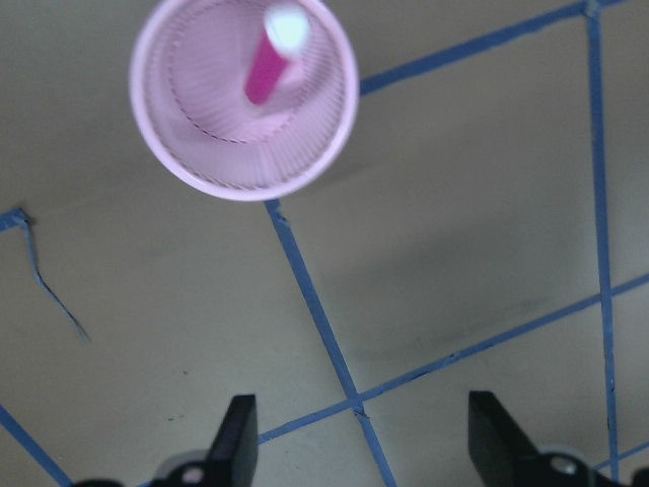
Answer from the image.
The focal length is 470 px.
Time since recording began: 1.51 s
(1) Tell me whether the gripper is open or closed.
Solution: Open
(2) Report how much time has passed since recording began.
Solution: 1.51 seconds have passed since recording began.
(3) I'd like the distance from the camera to the spot seen at (488, 204). Tell me briefly.
Solution: It's about 35.3 cm away.
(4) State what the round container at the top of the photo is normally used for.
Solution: Holding or storing small items
(5) What distance is there between the spot seen at (268, 67) and the spot seen at (488, 204)? Tell me briefly.
Solution: It's about 20.6 cm.
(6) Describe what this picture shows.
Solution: A pale pink round basket with a pink and white object in it is seen above a grey surface marked with blue tape lines, with two dark gripper fingers at the bottom edge.
